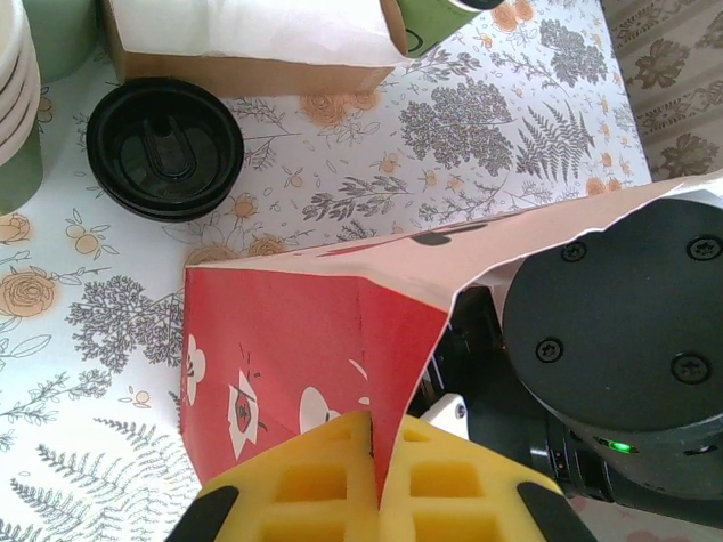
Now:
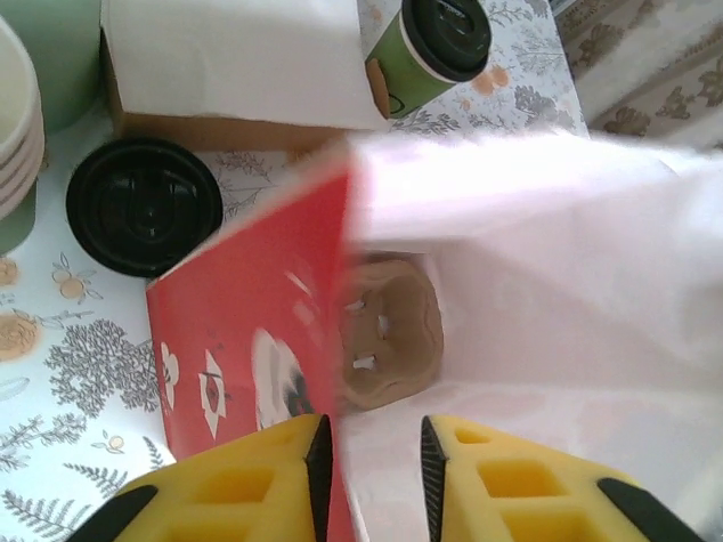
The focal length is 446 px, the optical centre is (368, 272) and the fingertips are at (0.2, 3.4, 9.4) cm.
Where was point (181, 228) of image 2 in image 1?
[199, 176]
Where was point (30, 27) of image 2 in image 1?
out of view
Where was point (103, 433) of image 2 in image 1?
[128, 388]
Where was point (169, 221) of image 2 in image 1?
[191, 168]
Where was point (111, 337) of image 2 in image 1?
[129, 293]
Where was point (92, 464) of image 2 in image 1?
[121, 419]
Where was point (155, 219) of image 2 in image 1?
[177, 166]
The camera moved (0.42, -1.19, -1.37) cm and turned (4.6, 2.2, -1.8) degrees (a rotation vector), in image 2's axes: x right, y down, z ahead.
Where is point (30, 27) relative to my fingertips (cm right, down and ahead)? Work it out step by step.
Match in image 1: out of view, so can't triangulate
Depth by eye ≈ 21.1 cm
Right of the camera ≈ -16.2 cm
Down from the camera ≈ -11.7 cm
Offset = (right, down, depth) − fingertips = (-16.2, -11.7, 21.1) − (0.2, 3.4, 9.4) = (-16.4, -15.1, 11.7) cm
Between the fingers? no
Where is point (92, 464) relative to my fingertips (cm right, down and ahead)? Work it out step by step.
Match in image 1: (121, 419)
Lens distortion: small
Without the rotation = (121, 419) rotated by (-4.6, -2.2, 1.8) degrees = (85, 455)
Shift in y = 455 − 464 = -9 px, too small to triangulate
Depth by eye ≈ 27.1 cm
Right of the camera ≈ -17.0 cm
Down from the camera ≈ 11.9 cm
Offset = (right, down, depth) − fingertips = (-17.0, 11.9, 27.1) − (0.2, 3.4, 9.4) = (-17.2, 8.5, 17.7) cm
Between the fingers? no
